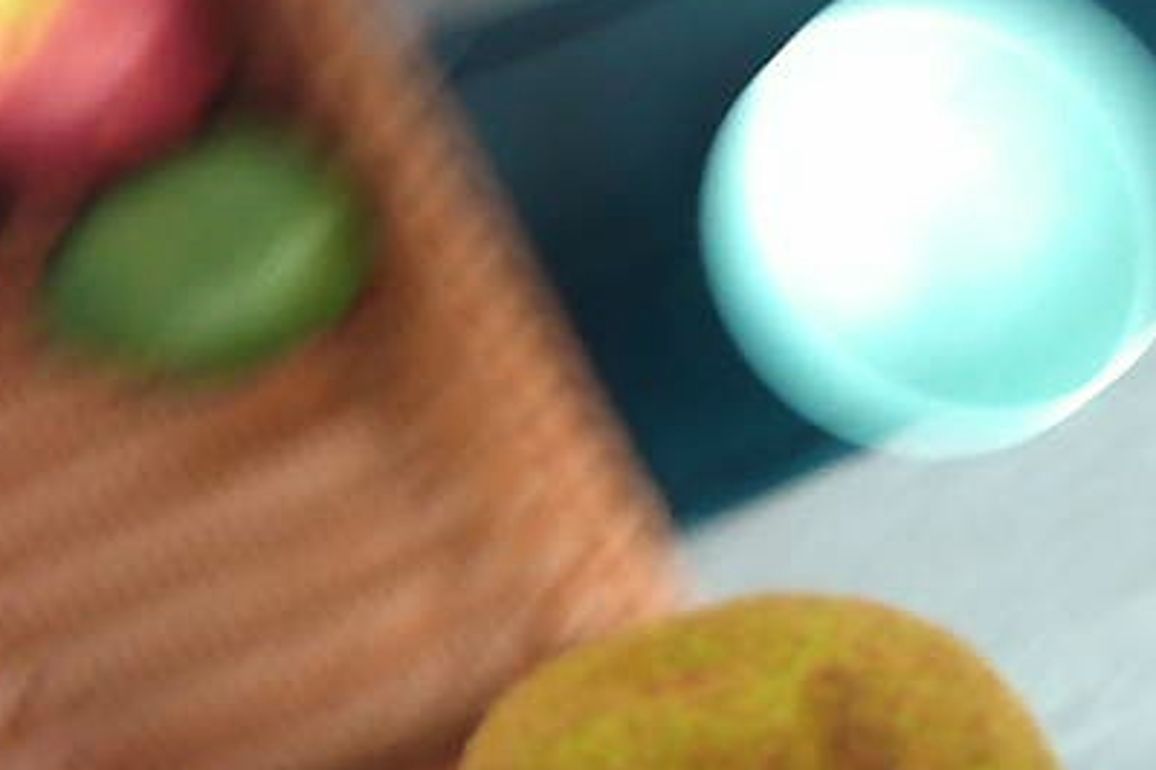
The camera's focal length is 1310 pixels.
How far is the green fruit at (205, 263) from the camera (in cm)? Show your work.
Real size: about 7.9 cm
Edges: (62, 339), (352, 187)
Size in the image = sqrt((352 - 62)^2 + (339 - 187)^2) = 327 px
Depth = focal length * real size / size in the image = 1310 * 7.9 / 327 = 31.6 cm
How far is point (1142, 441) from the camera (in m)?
0.41
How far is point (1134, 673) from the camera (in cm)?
40.2
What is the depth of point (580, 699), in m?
0.10
